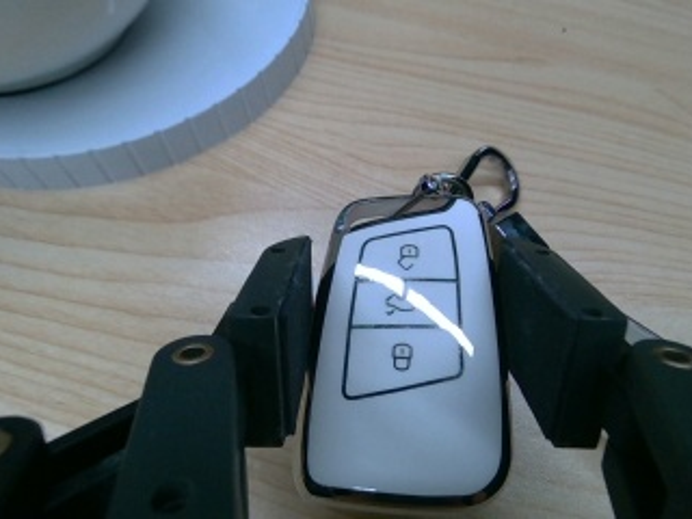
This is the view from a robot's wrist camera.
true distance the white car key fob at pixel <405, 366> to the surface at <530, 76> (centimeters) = 15.1
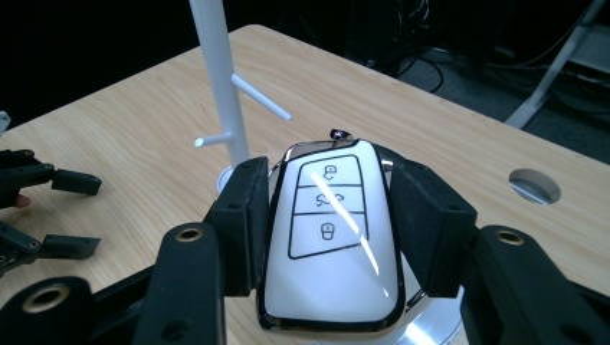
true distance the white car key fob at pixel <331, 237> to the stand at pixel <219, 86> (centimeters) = 18.0
